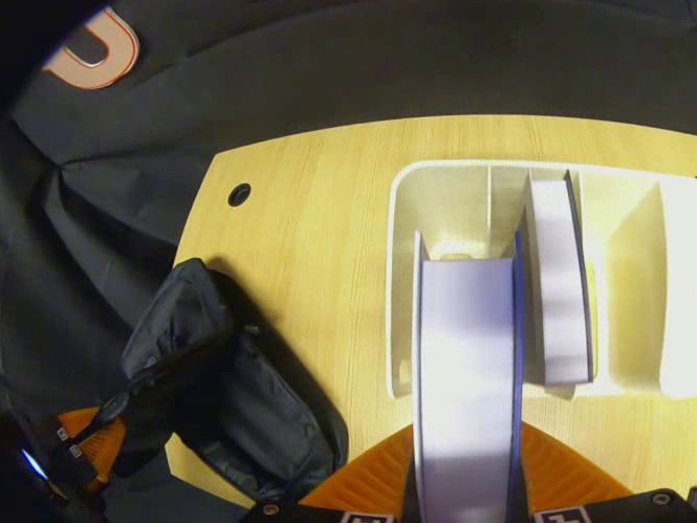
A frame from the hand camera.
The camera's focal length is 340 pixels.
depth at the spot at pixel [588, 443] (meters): 0.27
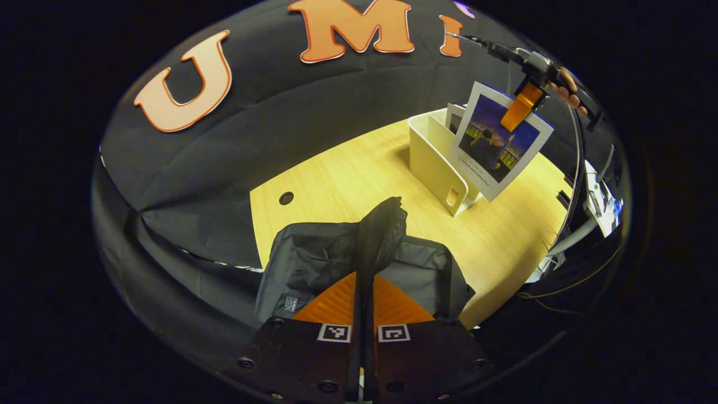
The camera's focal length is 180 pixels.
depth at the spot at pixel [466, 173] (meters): 0.33
